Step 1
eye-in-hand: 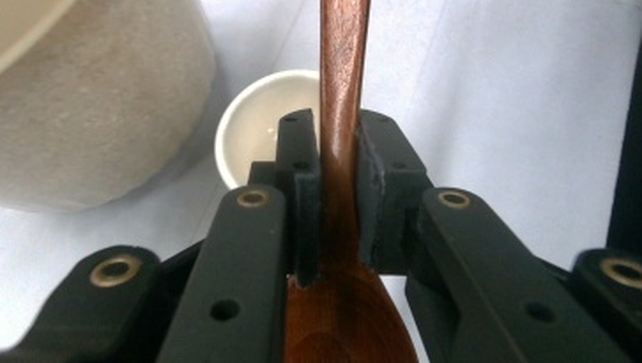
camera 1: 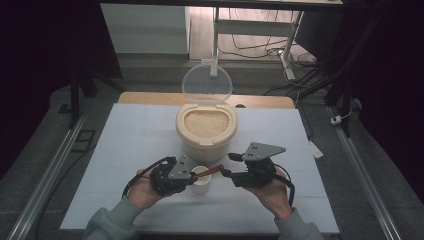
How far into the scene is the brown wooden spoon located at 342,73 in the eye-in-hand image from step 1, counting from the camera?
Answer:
around 92 mm
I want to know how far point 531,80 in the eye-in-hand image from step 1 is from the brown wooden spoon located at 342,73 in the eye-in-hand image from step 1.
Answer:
around 177 mm
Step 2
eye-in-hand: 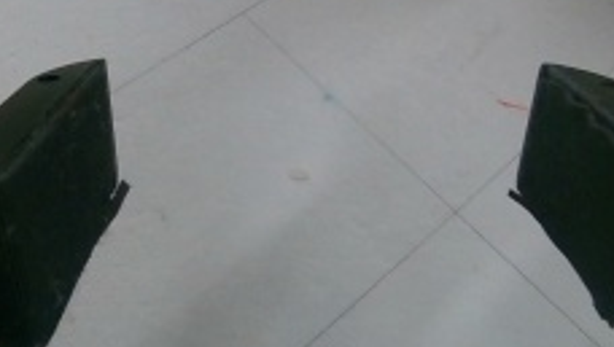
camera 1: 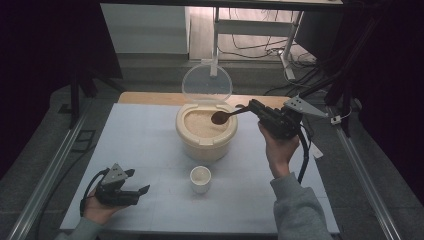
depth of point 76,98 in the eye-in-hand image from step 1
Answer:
around 143 mm
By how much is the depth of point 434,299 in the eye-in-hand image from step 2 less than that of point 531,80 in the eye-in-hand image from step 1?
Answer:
74 mm
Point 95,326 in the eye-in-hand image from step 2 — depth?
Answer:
around 140 mm
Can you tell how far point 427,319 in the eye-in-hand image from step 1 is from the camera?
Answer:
around 78 mm
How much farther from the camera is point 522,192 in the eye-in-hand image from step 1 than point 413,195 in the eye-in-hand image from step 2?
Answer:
41 mm
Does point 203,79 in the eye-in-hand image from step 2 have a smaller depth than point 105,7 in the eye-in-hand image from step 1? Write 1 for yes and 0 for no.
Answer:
0
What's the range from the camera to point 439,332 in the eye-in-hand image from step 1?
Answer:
around 74 mm
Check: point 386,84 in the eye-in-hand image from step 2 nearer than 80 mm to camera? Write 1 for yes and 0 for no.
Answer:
0
